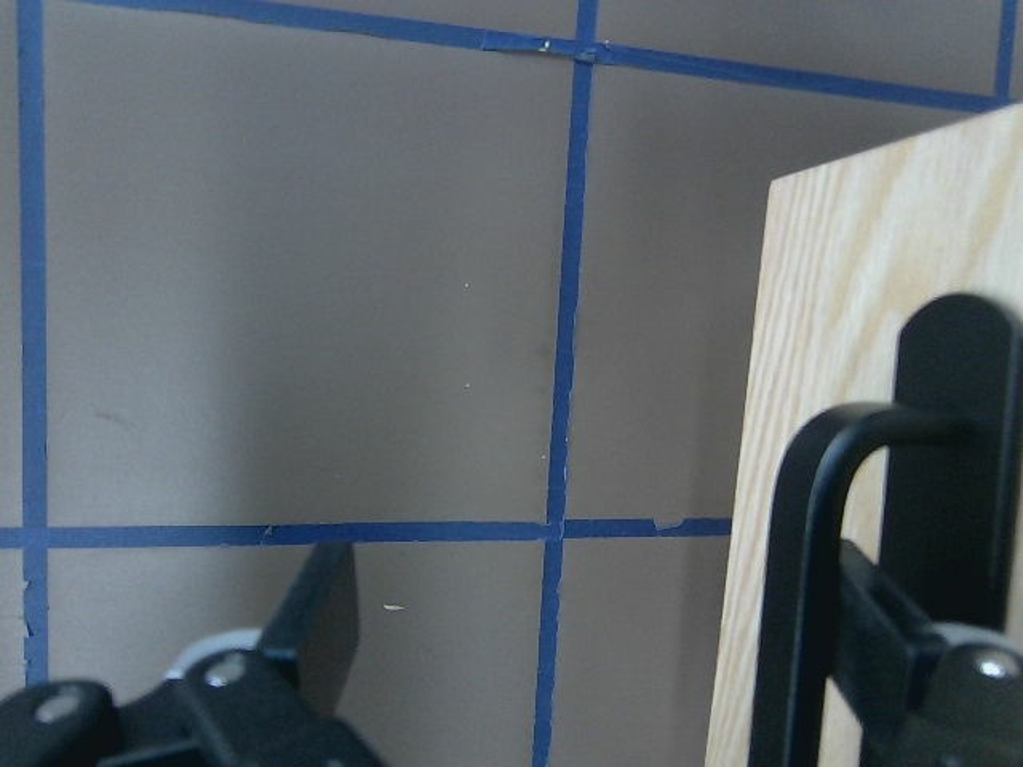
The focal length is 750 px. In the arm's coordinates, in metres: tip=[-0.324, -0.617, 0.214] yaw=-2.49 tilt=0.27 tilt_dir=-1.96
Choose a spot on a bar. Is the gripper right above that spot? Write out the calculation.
Bar: at (795, 590)
Where the gripper would land: (459, 430)
Error right in the image ≈ 0.030 m
Error up in the image ≈ 0.003 m
Image right, in the arm's axes = (cos(yaw), sin(yaw)) = (cos(-2.49), sin(-2.49)) = (-0.795, -0.606)
Image up, in the arm's axes = (-sin(yaw), cos(yaw)) = (0.606, -0.795)
Move = error right · image right + error up · image up = 0.030 · (-0.795, -0.606) + 0.003 · (0.606, -0.795) = (-0.022, -0.021) m
New position = tip + move = (-0.324, -0.617) + (-0.022, -0.021) = (-0.346, -0.638) m
Length of the move = √((-0.022)² + (-0.021)²) = 0.030 m
Lined up (within 0.02 m)? 0.030 ≥ 0.02, so no
